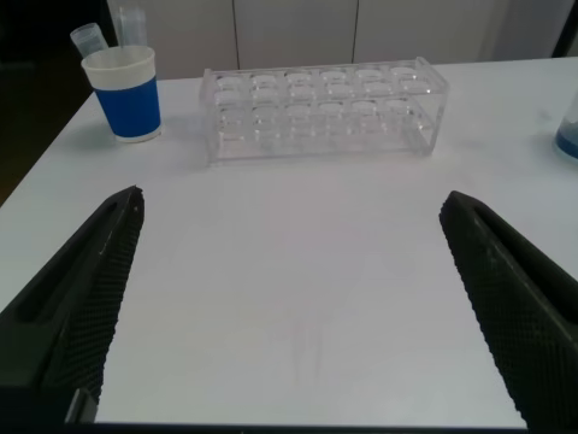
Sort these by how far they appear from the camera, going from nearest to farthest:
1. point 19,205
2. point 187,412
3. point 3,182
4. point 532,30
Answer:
point 187,412 < point 19,205 < point 532,30 < point 3,182

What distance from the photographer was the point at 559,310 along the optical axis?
8.3cm

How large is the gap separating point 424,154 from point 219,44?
108.1 centimetres

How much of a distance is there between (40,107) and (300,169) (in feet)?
8.305

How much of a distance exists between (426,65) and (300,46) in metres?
1.019

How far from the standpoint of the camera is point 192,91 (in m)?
0.558

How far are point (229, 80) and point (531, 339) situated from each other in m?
0.382

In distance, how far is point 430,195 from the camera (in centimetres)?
36.6

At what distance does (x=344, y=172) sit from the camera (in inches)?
15.55

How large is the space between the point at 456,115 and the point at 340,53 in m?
0.971

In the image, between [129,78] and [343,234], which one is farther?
[129,78]

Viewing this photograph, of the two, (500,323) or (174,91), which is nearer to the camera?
(500,323)

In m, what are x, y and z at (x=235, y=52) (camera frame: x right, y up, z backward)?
(-0.189, 0.575, -1.347)

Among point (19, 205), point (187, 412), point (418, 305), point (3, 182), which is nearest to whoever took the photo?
point (187, 412)

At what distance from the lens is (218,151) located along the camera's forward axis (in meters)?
0.407

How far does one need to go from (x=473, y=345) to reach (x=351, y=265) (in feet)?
0.311

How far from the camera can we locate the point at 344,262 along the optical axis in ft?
1.004

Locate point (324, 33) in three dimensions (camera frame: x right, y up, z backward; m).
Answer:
(0.116, 0.611, -1.303)

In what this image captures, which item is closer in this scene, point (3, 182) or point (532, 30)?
point (532, 30)

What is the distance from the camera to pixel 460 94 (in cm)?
52.6

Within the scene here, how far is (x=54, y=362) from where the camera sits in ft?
0.212

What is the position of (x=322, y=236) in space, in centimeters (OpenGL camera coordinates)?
(2.7, -1.6, -32.7)

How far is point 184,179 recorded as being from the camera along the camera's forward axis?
39.0 cm
